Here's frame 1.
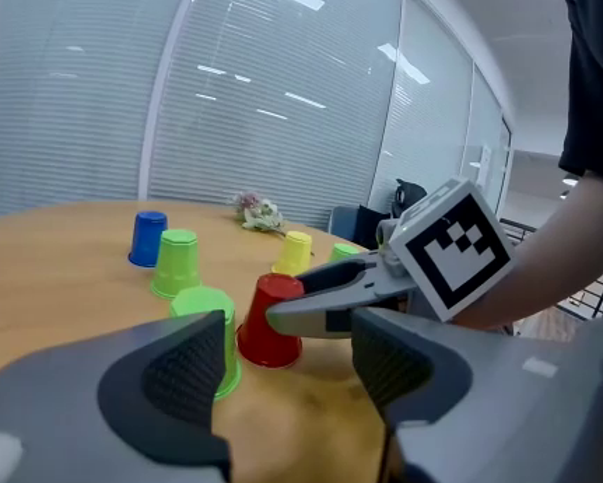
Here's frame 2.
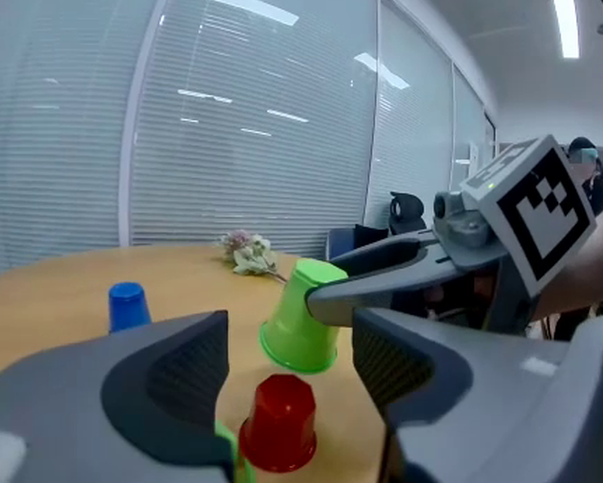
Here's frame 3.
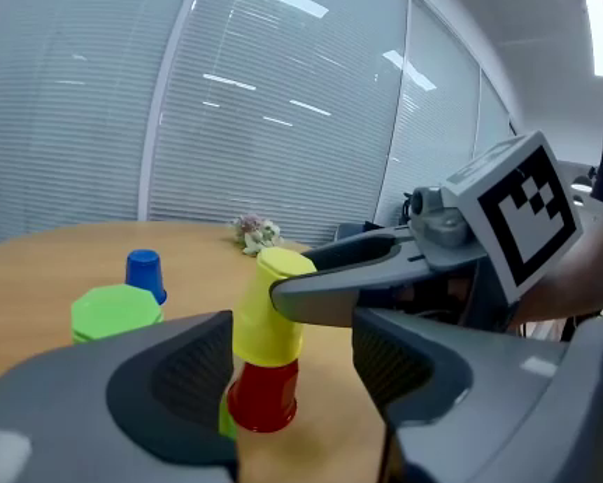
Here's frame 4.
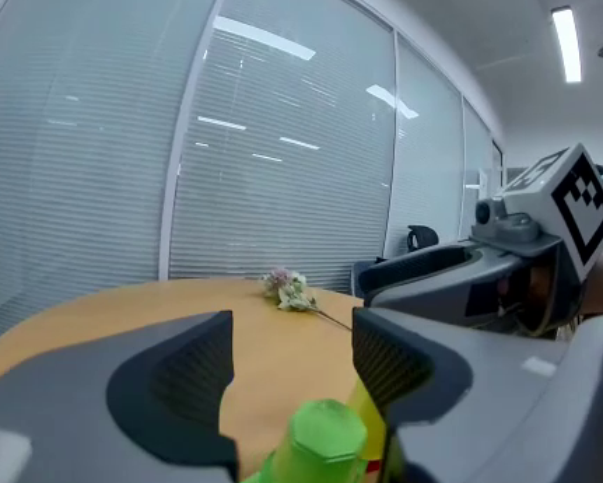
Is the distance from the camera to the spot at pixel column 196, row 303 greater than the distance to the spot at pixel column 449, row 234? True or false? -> false
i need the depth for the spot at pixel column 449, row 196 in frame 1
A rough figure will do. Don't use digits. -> four inches
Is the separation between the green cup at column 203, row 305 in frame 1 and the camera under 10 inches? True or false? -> true
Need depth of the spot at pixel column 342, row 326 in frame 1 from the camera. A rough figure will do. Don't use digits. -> six inches
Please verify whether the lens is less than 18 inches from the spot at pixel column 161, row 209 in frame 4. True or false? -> false
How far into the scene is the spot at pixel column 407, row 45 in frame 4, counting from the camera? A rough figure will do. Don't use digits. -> forty-three inches
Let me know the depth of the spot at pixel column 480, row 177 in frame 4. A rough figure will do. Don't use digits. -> seventy-six inches
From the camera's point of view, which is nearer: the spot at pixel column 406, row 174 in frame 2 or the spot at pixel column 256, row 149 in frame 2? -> the spot at pixel column 256, row 149 in frame 2
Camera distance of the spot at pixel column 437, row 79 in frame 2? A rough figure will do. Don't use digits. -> fifty inches
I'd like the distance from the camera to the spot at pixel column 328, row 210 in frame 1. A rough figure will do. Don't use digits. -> forty-two inches
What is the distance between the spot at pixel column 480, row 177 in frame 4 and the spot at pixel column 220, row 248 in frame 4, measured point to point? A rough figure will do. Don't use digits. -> one hundred eight inches
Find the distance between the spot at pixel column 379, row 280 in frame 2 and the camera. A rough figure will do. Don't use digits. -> five inches
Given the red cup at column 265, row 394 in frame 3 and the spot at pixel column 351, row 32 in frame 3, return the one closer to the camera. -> the red cup at column 265, row 394 in frame 3
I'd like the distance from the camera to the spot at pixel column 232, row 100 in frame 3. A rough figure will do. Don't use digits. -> twenty-six inches
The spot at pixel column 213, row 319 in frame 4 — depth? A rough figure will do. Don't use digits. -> three inches
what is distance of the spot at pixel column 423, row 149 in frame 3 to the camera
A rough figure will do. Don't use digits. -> forty-five inches
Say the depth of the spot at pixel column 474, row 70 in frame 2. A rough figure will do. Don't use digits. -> sixty-seven inches
